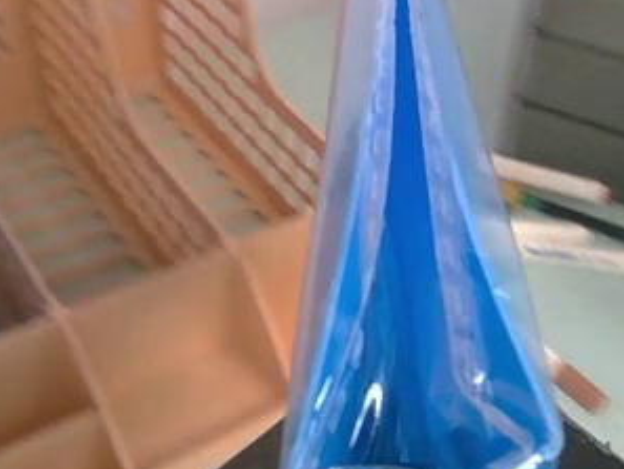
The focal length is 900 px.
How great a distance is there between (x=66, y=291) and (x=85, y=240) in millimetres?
38

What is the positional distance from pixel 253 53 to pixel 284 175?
72mm

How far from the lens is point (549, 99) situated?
55.7 centimetres

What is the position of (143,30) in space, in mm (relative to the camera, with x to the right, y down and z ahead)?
(-109, -136, 629)

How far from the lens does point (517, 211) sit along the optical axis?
576 millimetres

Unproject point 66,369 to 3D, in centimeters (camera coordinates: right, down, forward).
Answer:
(-10.2, 5.7, 40.0)

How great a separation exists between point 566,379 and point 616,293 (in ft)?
0.28

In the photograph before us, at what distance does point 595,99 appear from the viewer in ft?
1.78

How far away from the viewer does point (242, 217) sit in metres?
0.57

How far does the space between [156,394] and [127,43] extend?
283 mm

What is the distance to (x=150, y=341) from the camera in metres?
0.43

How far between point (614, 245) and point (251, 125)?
0.24m

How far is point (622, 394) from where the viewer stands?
0.47 m

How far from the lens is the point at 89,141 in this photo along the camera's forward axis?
57.8 centimetres

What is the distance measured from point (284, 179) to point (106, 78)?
112 millimetres

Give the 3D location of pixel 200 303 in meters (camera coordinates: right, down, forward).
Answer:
(-0.050, 0.032, 0.431)

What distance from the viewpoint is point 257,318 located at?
42.6 centimetres

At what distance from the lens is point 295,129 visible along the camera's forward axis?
1.663 feet
